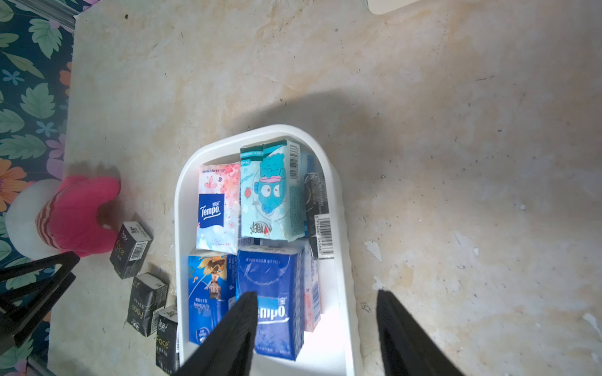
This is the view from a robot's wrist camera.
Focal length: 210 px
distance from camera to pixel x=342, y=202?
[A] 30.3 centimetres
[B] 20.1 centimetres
[B]
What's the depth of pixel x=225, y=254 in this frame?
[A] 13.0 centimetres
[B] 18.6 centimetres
[B]
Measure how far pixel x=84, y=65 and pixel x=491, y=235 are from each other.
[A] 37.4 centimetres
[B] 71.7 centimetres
[B]
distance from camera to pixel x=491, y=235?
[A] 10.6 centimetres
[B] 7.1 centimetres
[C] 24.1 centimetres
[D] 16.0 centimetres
[D]
